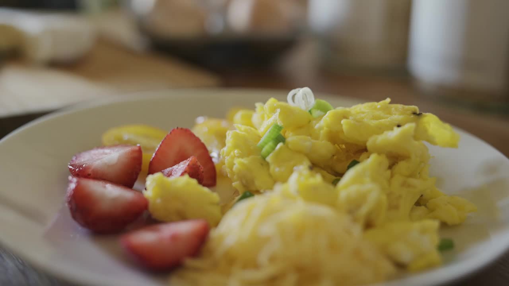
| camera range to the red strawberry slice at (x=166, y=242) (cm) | 30.8 |
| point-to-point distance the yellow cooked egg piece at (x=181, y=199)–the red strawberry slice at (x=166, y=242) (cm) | 3.7 |
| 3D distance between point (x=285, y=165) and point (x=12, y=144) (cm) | 13.8 |
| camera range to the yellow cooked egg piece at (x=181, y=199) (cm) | 34.1 |
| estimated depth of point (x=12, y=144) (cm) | 38.9 |
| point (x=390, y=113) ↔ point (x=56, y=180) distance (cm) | 16.2 |
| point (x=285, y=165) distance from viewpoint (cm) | 35.5 |
